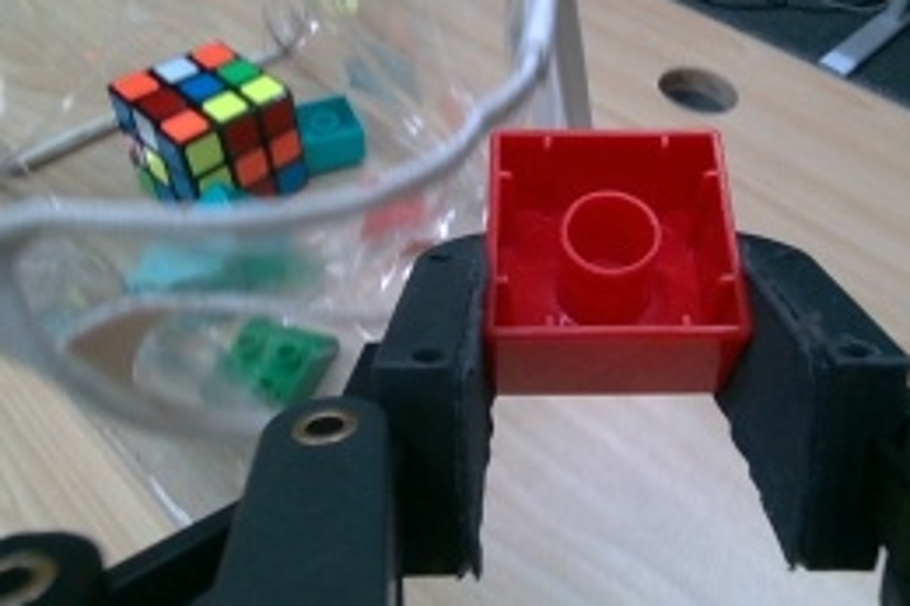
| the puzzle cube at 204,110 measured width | 3 inches |
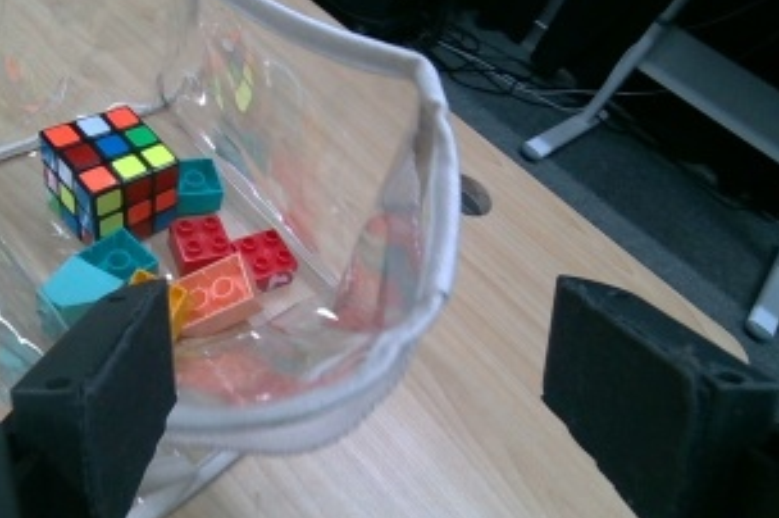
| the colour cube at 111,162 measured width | 3 inches |
